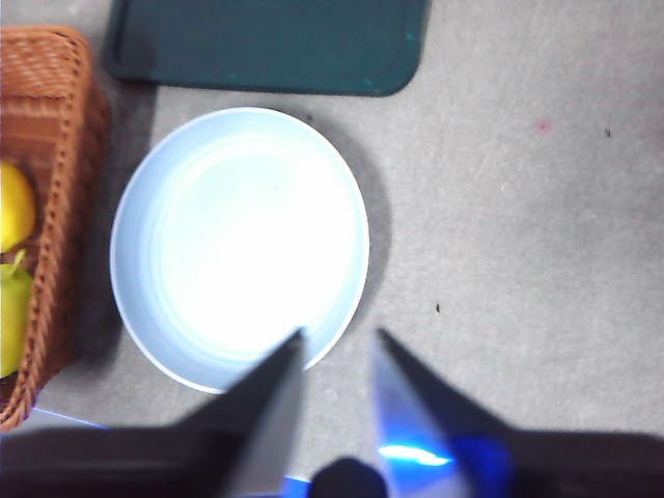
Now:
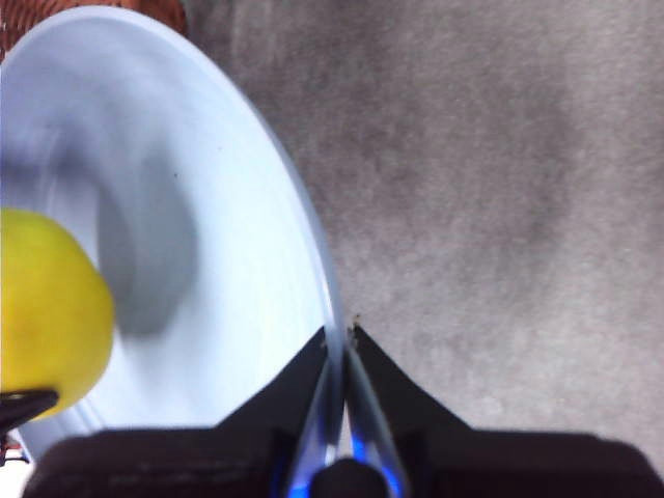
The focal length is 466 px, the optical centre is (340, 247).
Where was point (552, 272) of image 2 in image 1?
[366, 307]
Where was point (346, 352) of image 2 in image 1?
on the gripper
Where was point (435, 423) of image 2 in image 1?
on the gripper
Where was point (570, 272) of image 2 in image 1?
[376, 307]
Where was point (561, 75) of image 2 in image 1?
[371, 191]
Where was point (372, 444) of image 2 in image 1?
on the gripper
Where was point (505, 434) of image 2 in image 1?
on the gripper
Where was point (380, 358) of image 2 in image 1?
on the gripper
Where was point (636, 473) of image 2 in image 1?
on the gripper
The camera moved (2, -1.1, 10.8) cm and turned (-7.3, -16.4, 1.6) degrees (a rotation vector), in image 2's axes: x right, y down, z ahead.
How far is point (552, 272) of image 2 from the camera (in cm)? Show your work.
Match in image 1: (366, 307)
Lens distortion: small
Without the rotation = (366, 307) rotated by (7.3, 16.4, -1.6) degrees = (506, 246)
Shift in x = 506 - 552 = -46 px
Pixels from centre = 506 - 340 = 166 px
Depth = (focal length * move right - pixels from centre * move ahead) / shift = (466 * 2 - 166 * 10.8) / (-46) = (932 - 1792.8) / (-46) = -860.8 / (-46) = 18.7 cm
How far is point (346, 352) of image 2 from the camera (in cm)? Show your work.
Match in image 1: it moves with the camera, so can't triangulate
Depth by eye: about 11.6 cm
